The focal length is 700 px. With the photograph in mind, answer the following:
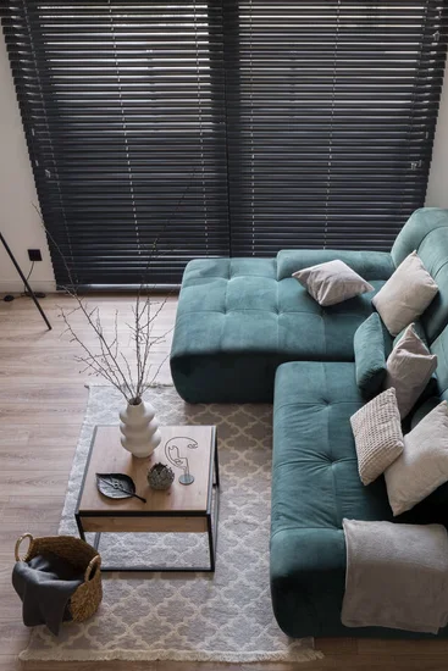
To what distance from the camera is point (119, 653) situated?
106 inches

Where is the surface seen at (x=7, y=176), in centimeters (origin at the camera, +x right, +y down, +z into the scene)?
(-138, -102, 447)

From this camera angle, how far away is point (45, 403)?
3.90 meters

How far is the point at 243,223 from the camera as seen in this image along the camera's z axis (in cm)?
458

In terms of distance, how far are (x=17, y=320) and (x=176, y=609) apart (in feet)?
7.92

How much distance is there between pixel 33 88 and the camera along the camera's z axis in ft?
13.8

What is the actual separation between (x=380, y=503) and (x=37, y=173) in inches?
118

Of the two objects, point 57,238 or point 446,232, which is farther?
point 57,238

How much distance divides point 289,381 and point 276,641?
1.16 metres

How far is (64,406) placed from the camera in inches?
152

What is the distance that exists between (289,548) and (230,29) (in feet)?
9.46

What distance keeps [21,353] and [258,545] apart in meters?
2.01

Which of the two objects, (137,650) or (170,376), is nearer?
(137,650)

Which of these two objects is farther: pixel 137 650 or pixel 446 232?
pixel 446 232

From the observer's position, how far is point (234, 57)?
4050mm

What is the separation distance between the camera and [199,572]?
298 cm

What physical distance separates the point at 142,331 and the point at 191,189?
3.13 ft

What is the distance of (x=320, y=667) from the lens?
8.68 ft

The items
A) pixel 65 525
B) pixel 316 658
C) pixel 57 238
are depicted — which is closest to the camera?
pixel 316 658

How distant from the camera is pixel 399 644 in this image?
271 centimetres

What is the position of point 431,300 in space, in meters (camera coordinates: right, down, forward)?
(0.98, -0.16, 3.33)

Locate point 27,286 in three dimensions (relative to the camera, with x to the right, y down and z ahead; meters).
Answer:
(-1.20, -0.30, 4.29)

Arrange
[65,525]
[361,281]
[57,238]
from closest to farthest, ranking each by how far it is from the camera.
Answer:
[65,525] → [361,281] → [57,238]
